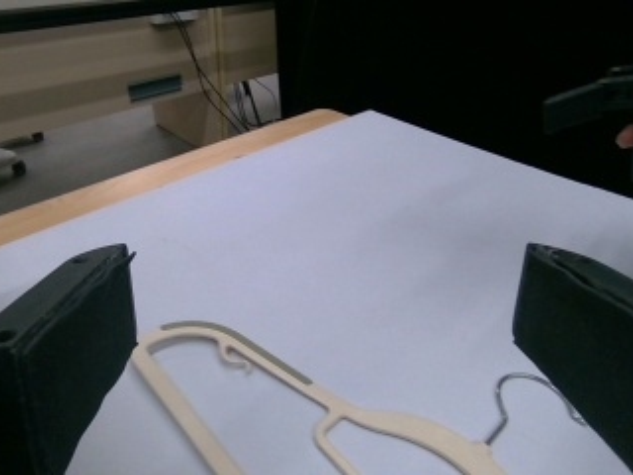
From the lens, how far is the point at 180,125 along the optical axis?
1.976 meters

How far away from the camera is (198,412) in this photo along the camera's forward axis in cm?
27.2

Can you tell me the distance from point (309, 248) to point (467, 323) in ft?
0.507

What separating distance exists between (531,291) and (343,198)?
0.409 metres

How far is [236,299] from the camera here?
0.356m

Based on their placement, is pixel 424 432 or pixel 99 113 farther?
pixel 99 113

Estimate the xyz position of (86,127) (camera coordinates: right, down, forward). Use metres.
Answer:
(-1.160, -0.553, 2.059)

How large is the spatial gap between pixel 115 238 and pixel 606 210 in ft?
1.746

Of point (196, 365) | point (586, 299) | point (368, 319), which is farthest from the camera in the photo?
point (368, 319)

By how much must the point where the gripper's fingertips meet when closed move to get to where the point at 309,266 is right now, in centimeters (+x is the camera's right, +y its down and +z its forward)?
(-0.7, 1.9, 28.5)

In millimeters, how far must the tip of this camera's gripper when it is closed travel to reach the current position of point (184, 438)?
202

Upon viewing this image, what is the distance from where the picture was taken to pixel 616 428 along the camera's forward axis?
0.074 meters

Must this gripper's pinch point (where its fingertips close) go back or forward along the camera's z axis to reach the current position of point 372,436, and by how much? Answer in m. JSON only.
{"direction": "forward", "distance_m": 0.157}

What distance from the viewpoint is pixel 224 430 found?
26.4cm

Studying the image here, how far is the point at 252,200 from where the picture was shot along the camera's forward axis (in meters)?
0.483

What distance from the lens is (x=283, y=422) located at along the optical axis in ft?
0.893

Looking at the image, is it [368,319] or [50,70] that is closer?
[368,319]

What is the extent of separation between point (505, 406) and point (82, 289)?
0.970ft

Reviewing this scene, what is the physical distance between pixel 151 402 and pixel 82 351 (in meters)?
0.233

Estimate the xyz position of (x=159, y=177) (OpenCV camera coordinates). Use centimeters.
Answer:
(-20.8, -8.0, 55.1)

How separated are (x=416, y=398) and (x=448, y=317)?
86mm

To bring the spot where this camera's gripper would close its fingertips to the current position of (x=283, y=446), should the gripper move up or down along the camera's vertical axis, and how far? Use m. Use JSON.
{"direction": "down", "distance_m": 0.120}

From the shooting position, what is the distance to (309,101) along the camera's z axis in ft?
5.120

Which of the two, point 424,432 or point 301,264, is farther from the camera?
point 301,264

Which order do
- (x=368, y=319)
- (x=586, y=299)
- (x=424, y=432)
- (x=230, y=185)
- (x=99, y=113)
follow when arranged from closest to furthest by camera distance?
(x=586, y=299) < (x=424, y=432) < (x=368, y=319) < (x=230, y=185) < (x=99, y=113)

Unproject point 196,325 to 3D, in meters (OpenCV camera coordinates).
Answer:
(-0.092, 0.068, 0.324)

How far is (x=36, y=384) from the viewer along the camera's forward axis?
5.8 cm
